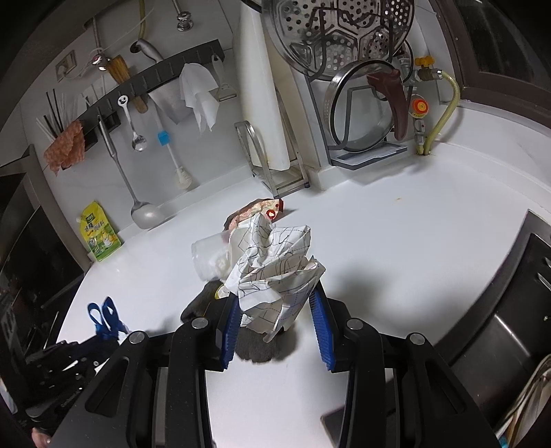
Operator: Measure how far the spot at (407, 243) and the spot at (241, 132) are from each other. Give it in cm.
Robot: about 48.4 centimetres
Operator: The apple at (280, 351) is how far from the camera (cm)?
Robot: I don't see any apple in this image.
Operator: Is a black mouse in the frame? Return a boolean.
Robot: false
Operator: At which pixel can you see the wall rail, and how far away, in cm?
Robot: (165, 81), 38.0 centimetres
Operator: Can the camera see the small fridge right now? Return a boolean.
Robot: false
